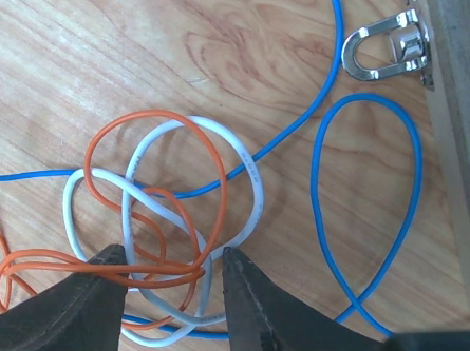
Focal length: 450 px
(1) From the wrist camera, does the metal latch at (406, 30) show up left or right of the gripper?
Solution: Right!
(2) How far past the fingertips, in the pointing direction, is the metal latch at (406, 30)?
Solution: It's 0.7 inches.
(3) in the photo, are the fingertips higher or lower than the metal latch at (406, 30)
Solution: In the photo, the fingertips appear lower than the metal latch at (406, 30).
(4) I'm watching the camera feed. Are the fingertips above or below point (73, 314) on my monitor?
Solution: The fingertips appear above point (73, 314) in the image.
